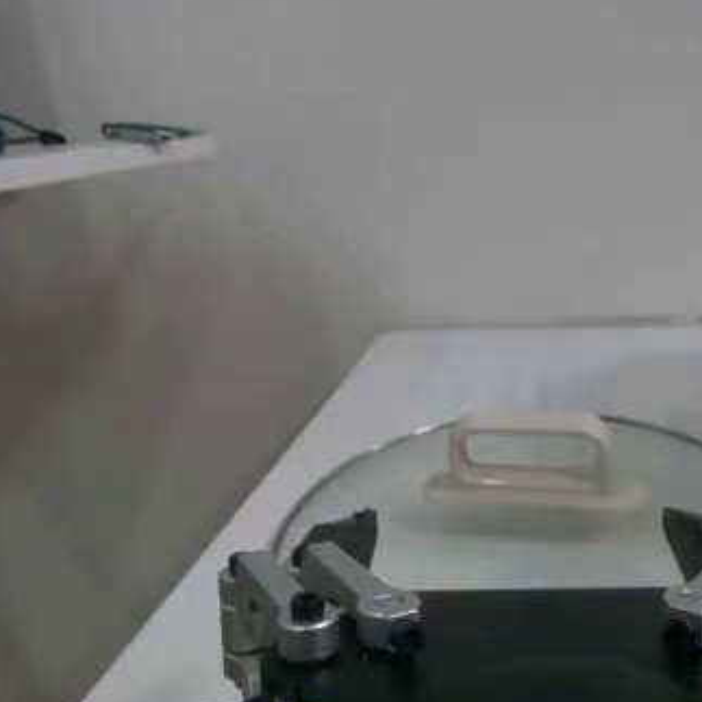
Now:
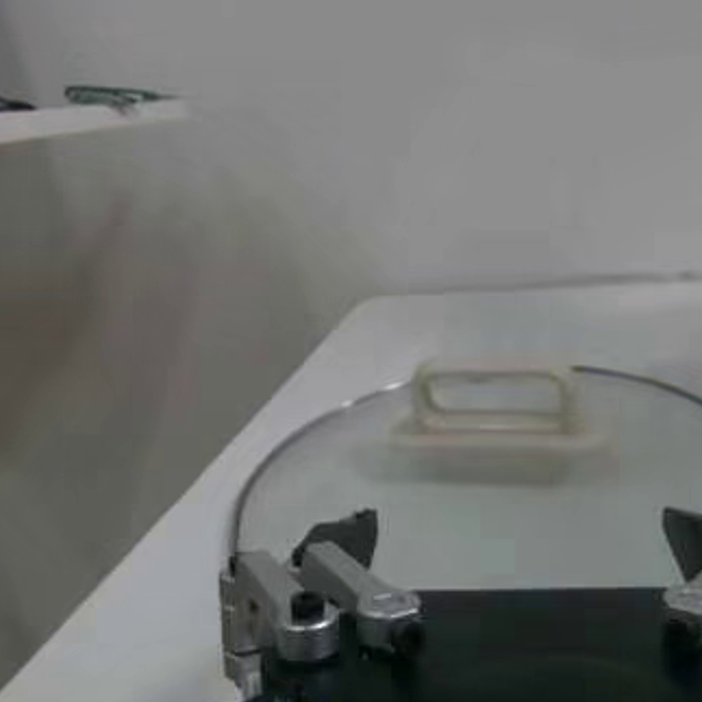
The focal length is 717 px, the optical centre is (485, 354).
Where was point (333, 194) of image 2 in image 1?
[355, 229]
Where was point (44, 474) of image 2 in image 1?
[51, 498]
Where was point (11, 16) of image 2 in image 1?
[42, 45]
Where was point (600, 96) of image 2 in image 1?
[624, 143]
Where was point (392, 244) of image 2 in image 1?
[411, 280]
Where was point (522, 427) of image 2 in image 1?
[556, 484]
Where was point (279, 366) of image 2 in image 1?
[293, 397]
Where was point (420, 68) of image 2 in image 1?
[446, 109]
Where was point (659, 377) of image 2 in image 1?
[683, 428]
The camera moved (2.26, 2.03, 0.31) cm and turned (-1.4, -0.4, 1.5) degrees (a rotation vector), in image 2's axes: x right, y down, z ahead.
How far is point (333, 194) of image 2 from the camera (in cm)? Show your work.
Match in image 1: (355, 229)
Lens distortion: small
Without the rotation = (355, 229) rotated by (1.4, 0.4, -1.5) degrees = (356, 214)
Shift in x = 356 - 333 = 23 px
Pixels from centre = 356 - 485 = -129 px
Depth = (focal length * move right - pixels from centre * move ahead) / shift = (717 * 2.26 - (-129) * 0.31) / 23 = (1620.42 - (-39.99)) / 23 = 1660.41 / 23 = 72.2 cm
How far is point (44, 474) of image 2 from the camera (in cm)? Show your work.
Match in image 1: (51, 498)
Lens distortion: small
Without the rotation = (51, 498) rotated by (1.4, 0.4, -1.5) degrees = (64, 490)
Shift in x = 64 - 44 = 20 px
Pixels from centre = 64 - 485 = -421 px
Depth = (focal length * move right - pixels from centre * move ahead) / shift = (717 * 2.26 - (-421) * 0.31) / 20 = (1620.42 - (-130.51)) / 20 = 1750.93 / 20 = 87.5 cm
